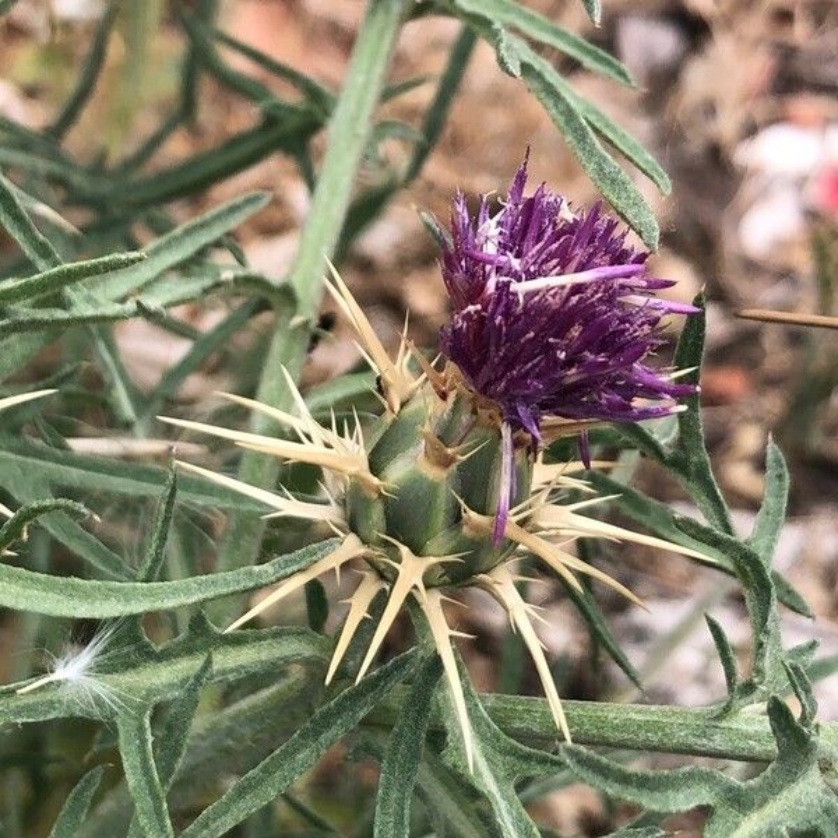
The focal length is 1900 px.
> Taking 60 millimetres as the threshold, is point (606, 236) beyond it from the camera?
Yes
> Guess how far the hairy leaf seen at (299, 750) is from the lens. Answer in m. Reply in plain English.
From the lens, the hairy leaf seen at (299, 750) is about 0.121 metres away.
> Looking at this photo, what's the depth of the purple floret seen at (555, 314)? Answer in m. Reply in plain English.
The depth of the purple floret seen at (555, 314) is 0.117 metres.
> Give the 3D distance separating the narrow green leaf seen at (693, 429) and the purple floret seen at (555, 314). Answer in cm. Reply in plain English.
The distance of the narrow green leaf seen at (693, 429) from the purple floret seen at (555, 314) is about 2.7 centimetres.
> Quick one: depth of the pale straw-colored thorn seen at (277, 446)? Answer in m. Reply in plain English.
In this image, the depth of the pale straw-colored thorn seen at (277, 446) is roughly 0.117 metres.
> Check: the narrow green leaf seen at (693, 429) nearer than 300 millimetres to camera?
Yes
